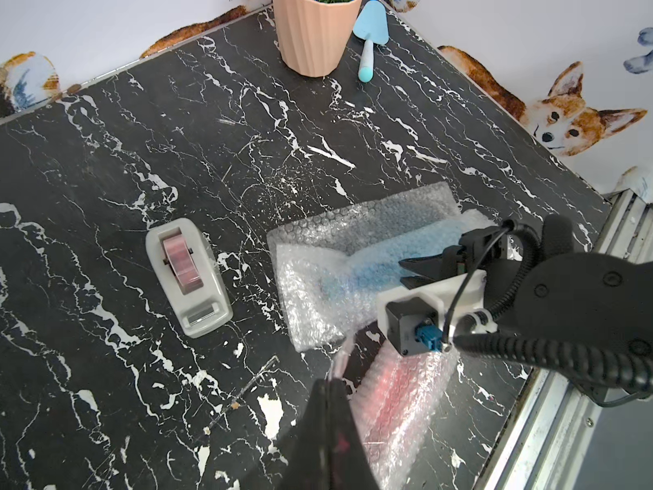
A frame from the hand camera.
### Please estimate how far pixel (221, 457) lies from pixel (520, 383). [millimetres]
Around 378mm

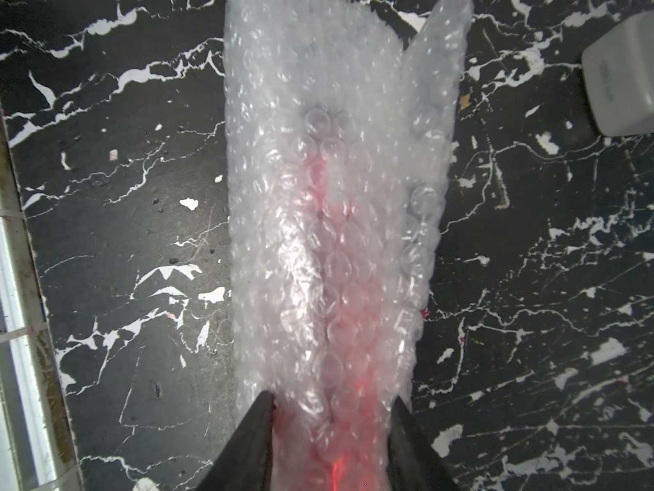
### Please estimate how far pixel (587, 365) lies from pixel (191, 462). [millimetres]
Around 220mm

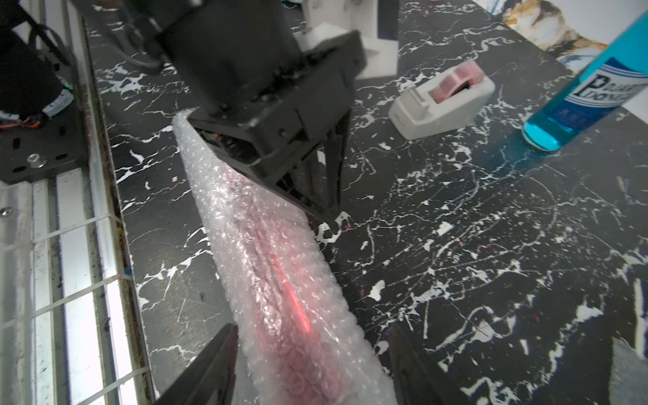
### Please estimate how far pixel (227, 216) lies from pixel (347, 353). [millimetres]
Around 126mm

